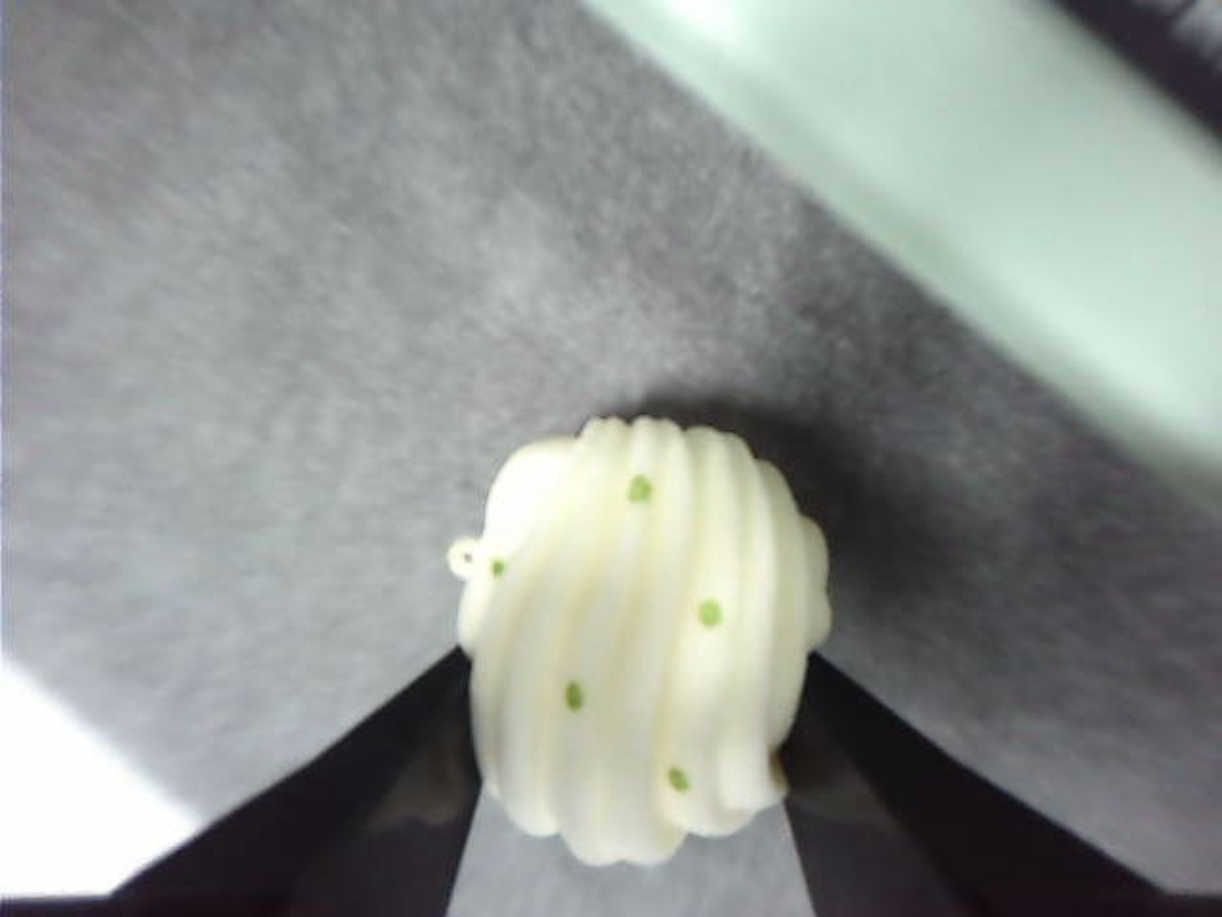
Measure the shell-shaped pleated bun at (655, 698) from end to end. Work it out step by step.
True size ≈ 5.1 cm
Opposite edges: (621, 419), (674, 852)
Apparent size = √((674 - 621)² + (852 - 419)²) = 436 px
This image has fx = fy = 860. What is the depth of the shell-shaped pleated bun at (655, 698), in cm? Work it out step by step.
Distance = focal length × true size / apparent size = 860 × 5.1 / 436 = 10.1 cm
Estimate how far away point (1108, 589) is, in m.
0.12
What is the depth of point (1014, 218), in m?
0.10
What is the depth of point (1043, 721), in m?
0.12
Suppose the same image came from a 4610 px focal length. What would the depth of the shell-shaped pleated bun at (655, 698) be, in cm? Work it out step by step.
Distance = focal length × true size / apparent size = 4610 × 5.1 / 436 = 53.9 cm
